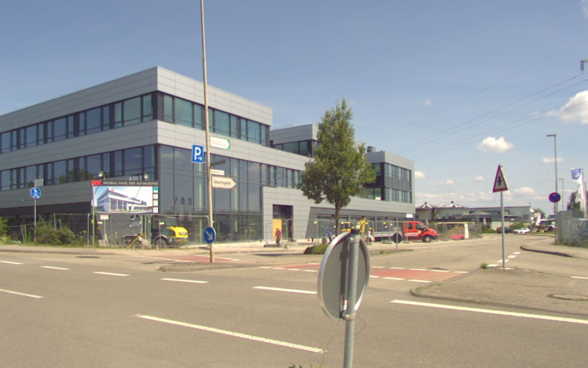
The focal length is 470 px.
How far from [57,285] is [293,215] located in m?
46.7

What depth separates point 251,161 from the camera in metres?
49.5

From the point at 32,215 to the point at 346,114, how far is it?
39.2m

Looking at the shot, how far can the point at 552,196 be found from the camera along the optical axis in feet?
95.6

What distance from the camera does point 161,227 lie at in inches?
1021

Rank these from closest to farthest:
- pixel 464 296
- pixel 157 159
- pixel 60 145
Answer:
pixel 464 296, pixel 157 159, pixel 60 145

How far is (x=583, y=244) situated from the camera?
25.2 meters

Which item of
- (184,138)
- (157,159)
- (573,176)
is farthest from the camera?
(573,176)

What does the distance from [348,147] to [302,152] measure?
171ft

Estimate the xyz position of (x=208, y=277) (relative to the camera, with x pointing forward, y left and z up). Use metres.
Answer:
(12.06, 2.28, -2.41)

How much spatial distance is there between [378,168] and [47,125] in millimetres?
38636

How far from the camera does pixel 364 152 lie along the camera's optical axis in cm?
2214

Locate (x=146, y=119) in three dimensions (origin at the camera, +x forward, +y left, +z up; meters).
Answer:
(38.76, 12.57, 5.36)

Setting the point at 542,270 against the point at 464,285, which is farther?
the point at 542,270

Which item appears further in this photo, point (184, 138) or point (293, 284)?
point (184, 138)

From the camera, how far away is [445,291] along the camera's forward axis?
9.19 m

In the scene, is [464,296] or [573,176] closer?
[464,296]

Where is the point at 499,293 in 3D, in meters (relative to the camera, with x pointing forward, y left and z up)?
(9.06, -3.75, -1.98)

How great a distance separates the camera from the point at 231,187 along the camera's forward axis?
56.5 feet

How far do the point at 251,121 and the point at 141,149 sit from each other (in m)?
14.6

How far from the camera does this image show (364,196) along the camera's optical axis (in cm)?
2388

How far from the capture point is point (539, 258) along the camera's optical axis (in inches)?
764

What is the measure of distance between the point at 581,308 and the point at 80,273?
1196cm
